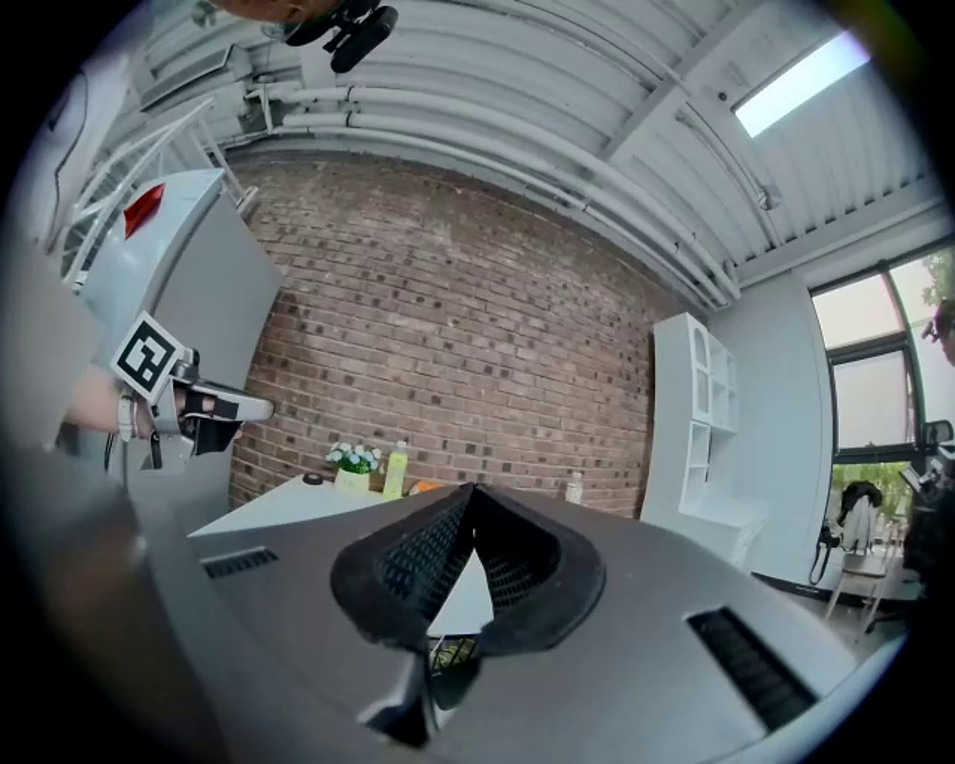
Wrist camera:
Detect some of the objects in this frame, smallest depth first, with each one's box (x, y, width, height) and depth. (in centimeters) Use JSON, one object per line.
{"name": "potted flower plant", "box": [327, 442, 56, 50], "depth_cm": 69.5}
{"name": "yellow-green bottle", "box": [382, 442, 27, 58], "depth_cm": 75.2}
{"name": "white bottle", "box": [566, 472, 17, 32], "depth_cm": 92.3}

